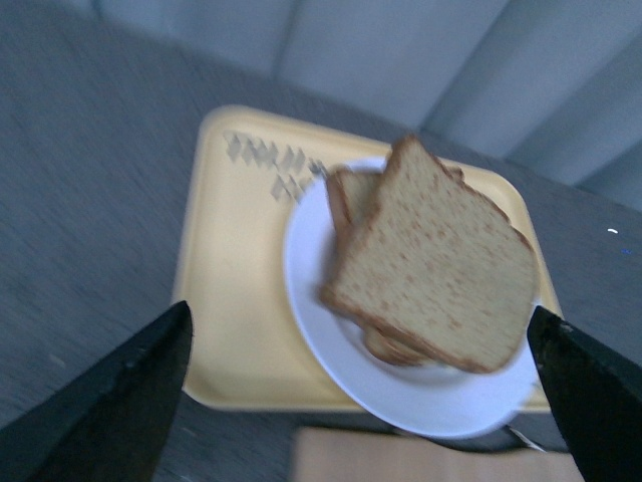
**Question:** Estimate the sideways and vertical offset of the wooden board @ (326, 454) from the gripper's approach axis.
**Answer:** Left: 0.7cm, down: 14.2cm

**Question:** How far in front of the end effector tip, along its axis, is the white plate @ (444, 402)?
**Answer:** Around 8.9cm

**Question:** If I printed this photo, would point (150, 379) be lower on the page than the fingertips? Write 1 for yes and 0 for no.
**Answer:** 1

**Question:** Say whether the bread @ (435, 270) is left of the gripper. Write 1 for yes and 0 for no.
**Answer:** 0

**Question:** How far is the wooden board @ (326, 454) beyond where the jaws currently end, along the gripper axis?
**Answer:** Around 5.4cm

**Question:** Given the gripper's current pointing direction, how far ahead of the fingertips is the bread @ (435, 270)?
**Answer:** Around 12.3cm

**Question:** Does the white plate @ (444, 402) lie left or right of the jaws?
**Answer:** Right

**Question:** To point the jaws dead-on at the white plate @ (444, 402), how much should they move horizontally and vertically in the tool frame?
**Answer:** Right: 6.8cm, down: 14.3cm

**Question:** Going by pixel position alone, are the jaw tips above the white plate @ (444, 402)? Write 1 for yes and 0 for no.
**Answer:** 1

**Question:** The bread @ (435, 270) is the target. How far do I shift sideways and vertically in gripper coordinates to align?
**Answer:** Right: 6.0cm, down: 6.7cm

